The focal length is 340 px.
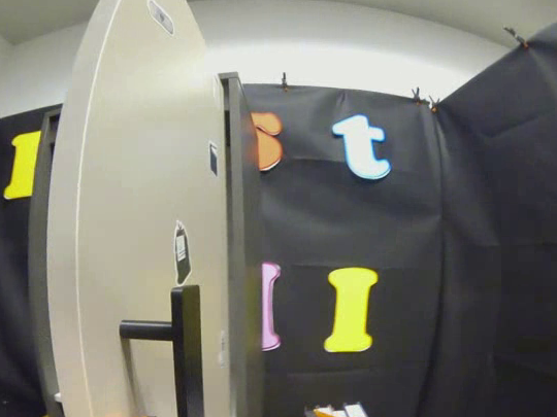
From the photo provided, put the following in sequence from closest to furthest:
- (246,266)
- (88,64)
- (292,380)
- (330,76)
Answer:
(88,64) < (246,266) < (292,380) < (330,76)

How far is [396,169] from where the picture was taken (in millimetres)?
982

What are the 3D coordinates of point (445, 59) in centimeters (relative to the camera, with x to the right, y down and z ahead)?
(79.4, -82.4, 126.0)

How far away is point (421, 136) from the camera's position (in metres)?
1.02

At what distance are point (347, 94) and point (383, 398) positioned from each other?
1.11 metres

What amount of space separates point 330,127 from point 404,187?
306mm

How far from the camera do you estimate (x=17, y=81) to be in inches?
43.78

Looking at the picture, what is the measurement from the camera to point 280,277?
2.930 ft

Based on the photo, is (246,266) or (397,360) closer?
(246,266)

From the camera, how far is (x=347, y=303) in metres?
0.89

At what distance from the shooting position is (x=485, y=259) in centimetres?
78.5

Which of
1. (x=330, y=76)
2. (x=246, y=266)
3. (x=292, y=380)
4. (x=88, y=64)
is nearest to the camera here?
(x=88, y=64)

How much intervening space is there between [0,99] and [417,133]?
173.8cm

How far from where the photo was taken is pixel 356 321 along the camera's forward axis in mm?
874

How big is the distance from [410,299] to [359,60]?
3.335 ft

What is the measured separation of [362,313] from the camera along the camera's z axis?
879 mm

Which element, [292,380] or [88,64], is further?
[292,380]

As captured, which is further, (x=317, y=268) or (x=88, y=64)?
(x=317, y=268)

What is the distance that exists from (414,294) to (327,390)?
41.0cm

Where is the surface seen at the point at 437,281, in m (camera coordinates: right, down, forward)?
(0.489, 0.223, 0.898)

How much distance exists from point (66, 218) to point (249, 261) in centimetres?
33.9

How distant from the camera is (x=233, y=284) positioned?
15.33 inches

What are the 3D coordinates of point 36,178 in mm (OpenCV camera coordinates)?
(-419, -83, 473)
